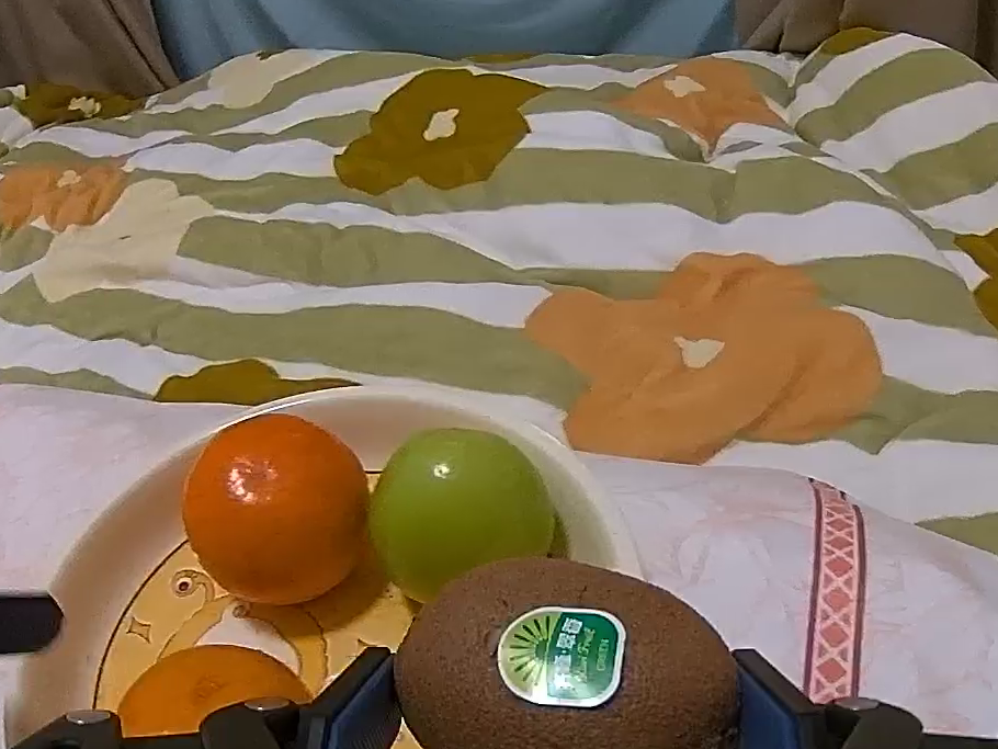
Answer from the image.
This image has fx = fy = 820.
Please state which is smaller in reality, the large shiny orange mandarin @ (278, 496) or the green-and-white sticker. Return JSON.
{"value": "green-and-white sticker"}

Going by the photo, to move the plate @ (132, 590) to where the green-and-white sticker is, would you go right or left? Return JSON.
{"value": "right"}

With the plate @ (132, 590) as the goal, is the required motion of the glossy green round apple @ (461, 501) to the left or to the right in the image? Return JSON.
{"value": "left"}

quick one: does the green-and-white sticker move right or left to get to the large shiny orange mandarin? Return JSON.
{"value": "left"}

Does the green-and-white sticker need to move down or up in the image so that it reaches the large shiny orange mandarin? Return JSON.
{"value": "up"}

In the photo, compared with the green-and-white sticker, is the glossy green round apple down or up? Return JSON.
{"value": "up"}

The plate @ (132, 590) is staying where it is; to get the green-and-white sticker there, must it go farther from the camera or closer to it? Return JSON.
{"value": "farther"}

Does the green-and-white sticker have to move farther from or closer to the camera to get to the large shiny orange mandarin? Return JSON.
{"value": "farther"}

